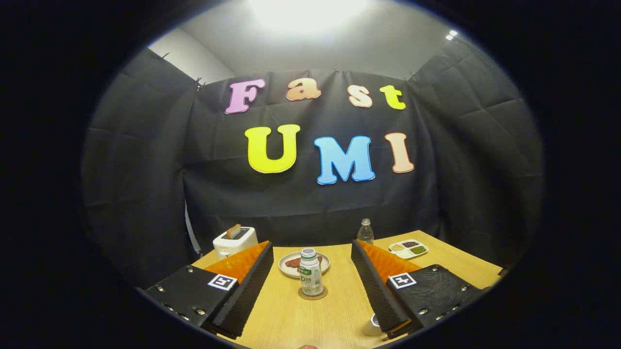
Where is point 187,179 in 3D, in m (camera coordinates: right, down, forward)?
(-0.776, -0.009, 0.732)

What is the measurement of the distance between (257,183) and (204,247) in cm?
60.1

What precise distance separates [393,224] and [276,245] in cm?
70.0

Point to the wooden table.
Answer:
[301, 320]

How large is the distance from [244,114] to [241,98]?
17.8 cm

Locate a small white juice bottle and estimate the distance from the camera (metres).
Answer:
(310, 272), 0.317 metres

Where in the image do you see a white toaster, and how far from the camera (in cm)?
(235, 240), 46.5 cm

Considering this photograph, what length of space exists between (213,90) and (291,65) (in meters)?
1.312

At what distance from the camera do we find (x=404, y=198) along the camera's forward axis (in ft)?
2.896

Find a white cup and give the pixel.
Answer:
[372, 325]

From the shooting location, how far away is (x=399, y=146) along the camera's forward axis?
905 millimetres

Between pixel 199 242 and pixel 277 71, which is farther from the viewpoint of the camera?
pixel 277 71

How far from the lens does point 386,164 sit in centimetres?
88.9

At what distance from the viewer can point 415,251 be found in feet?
1.597

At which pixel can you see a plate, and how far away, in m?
(290, 272), 0.481 m

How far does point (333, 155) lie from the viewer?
86.1 centimetres

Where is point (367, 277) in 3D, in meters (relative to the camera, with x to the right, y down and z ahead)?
(0.038, 0.081, 0.092)

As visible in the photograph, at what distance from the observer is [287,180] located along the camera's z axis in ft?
2.690

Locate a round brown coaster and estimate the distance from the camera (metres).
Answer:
(313, 297), 0.322 metres

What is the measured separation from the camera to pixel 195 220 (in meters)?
0.727

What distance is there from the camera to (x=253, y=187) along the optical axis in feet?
2.603
